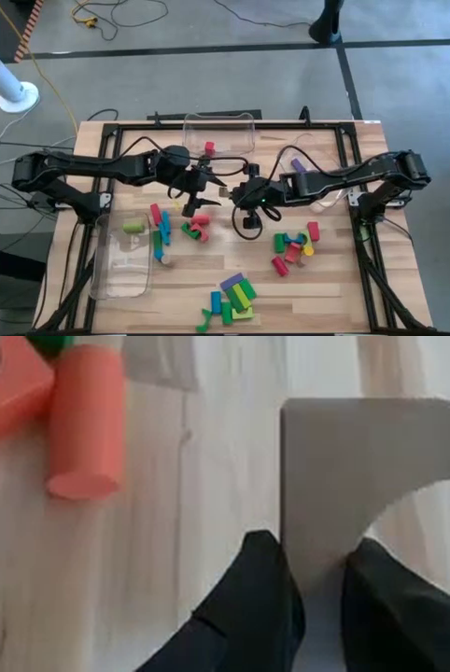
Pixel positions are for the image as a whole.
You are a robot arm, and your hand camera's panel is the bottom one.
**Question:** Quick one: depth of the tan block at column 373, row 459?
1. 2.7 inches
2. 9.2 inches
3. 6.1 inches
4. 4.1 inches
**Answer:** 4. 4.1 inches

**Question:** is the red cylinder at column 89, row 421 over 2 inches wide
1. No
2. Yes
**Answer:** 1. No

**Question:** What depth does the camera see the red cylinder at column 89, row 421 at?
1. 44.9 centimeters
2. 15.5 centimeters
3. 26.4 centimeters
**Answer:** 3. 26.4 centimeters

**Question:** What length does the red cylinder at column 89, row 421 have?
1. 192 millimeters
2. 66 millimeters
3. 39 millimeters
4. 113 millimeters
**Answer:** 2. 66 millimeters

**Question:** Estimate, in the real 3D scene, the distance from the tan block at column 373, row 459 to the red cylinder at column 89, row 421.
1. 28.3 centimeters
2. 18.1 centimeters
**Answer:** 2. 18.1 centimeters

